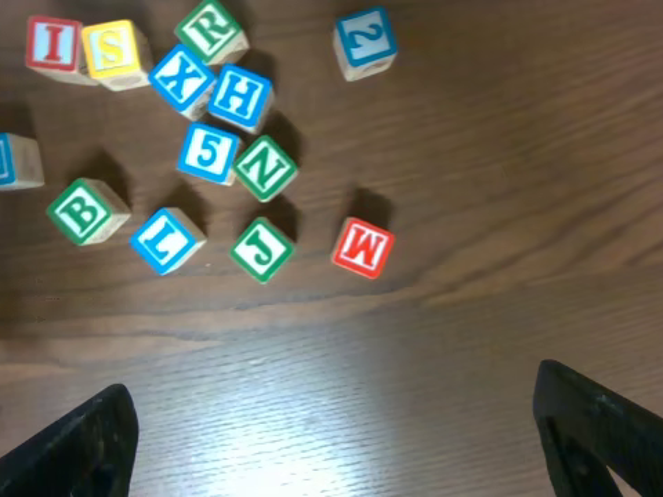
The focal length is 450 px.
**Question:** Would the red block @ (362,247) make it through a 6.2 centimetres-wide passage?
**Answer:** Yes.

**Question:** the wooden block @ (90,213), width
**Answer:** 3.8 centimetres

**Question:** I'd like the distance from the camera to the wooden block @ (90,213).
**Answer:** Maybe 26.9 centimetres.

**Question:** I'd like the distance from the camera to the yellow block @ (108,39).
**Answer:** I'd estimate 26.1 centimetres.

